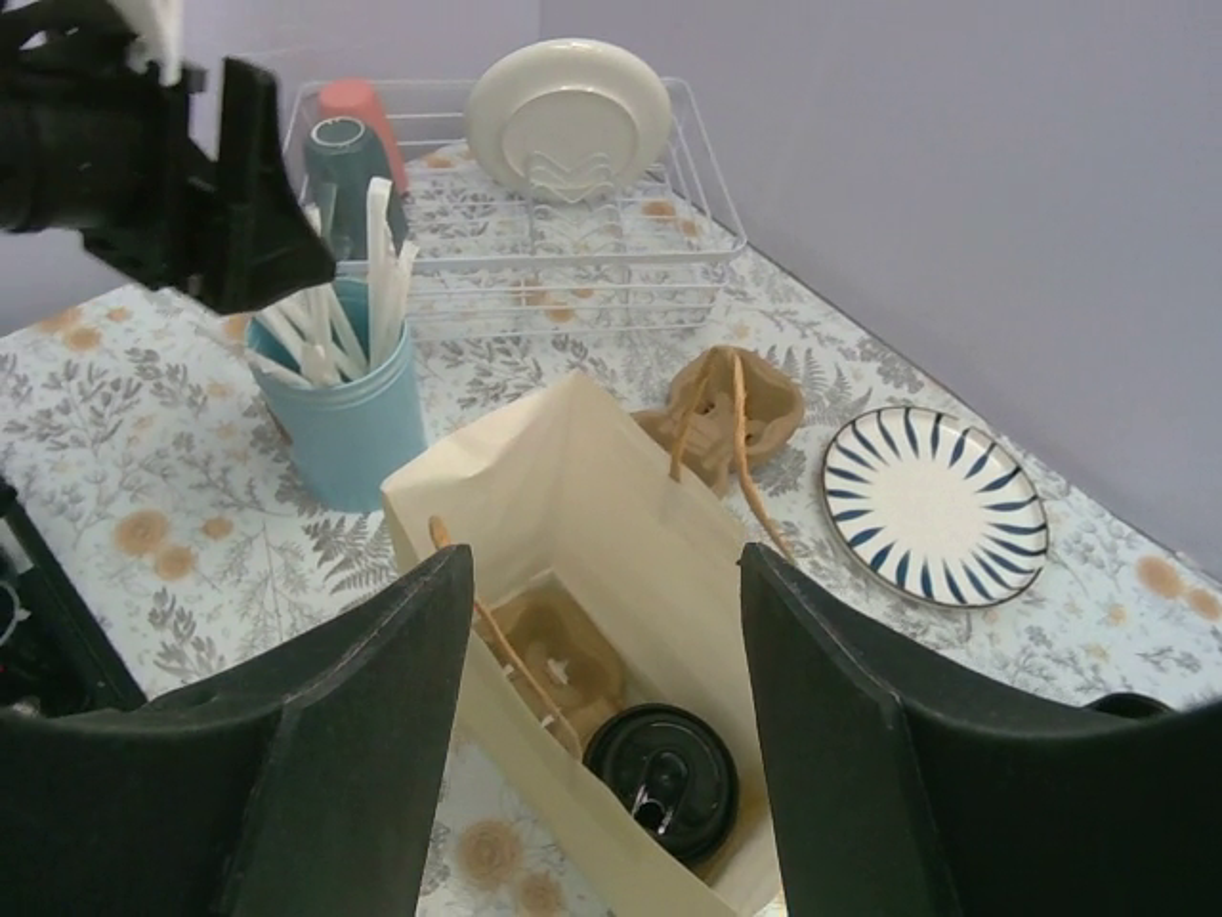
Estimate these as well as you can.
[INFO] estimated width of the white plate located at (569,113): 19.7 cm.
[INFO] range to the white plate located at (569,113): 70.3 cm.
